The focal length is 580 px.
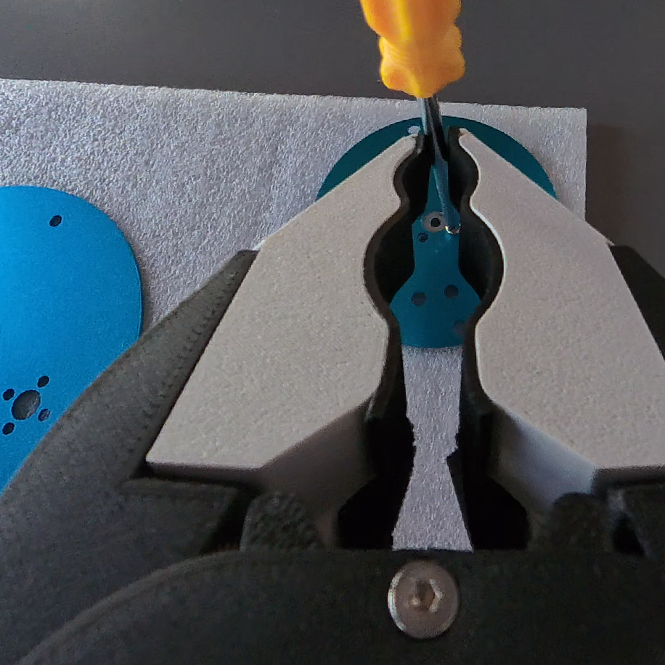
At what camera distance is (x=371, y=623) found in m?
0.06

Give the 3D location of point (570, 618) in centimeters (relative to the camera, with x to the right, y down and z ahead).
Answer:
(2.0, 2.3, 5.3)

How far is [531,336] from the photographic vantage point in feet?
0.26

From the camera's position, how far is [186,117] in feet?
0.72

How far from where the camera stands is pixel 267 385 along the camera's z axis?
0.08m

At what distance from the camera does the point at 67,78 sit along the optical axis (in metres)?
0.24

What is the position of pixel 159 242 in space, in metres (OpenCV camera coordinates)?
(-0.056, -0.034, 0.207)

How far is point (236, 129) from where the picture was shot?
214mm

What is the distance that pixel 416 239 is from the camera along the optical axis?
18.1cm

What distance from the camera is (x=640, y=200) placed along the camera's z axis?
0.567ft

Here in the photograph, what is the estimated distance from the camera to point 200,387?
8.1 centimetres
